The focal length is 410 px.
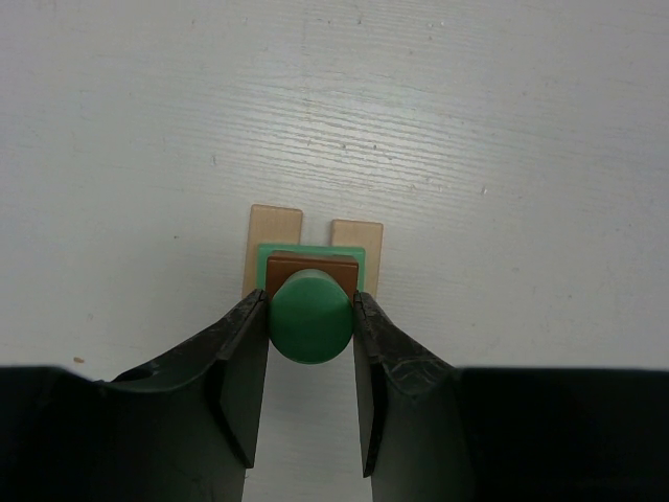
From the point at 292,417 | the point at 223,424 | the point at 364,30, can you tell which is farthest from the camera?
the point at 292,417

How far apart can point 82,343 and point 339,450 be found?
0.179 meters

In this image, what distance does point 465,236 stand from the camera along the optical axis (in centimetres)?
25.8

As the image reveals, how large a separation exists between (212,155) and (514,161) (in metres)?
0.186

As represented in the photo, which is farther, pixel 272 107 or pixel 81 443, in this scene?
pixel 272 107

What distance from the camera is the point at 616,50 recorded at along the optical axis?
0.248 metres

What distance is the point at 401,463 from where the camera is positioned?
0.064m

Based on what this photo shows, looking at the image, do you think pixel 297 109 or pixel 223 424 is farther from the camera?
pixel 297 109

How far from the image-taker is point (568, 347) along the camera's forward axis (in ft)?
0.877

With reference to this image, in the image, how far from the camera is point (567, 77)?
249 millimetres

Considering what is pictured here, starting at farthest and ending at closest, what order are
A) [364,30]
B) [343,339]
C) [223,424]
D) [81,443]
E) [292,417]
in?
1. [292,417]
2. [364,30]
3. [343,339]
4. [223,424]
5. [81,443]

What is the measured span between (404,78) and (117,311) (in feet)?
0.746

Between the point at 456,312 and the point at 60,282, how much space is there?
250 mm

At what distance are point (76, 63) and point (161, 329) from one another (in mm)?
167

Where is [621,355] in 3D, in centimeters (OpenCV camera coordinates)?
(19.5, 6.6, 26.9)

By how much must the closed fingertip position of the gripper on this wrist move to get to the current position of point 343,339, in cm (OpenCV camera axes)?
(1.1, 1.2, -0.9)

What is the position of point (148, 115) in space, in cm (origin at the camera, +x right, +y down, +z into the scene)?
(-10.7, -8.4, 24.4)

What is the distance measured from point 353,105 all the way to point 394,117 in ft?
0.085

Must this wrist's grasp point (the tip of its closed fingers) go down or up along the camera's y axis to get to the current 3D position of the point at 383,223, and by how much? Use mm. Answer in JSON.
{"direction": "up", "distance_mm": 36}

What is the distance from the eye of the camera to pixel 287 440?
268 mm

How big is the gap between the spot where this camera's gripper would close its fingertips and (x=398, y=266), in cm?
12.1

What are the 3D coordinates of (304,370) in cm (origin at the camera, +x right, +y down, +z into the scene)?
(-1.4, 7.4, 26.4)

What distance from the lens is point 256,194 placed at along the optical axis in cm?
25.1

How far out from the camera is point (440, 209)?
0.255 meters

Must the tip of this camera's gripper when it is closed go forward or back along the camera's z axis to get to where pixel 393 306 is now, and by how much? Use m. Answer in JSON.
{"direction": "forward", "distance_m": 0.112}

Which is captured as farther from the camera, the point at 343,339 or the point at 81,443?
the point at 343,339

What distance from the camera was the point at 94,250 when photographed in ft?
0.826
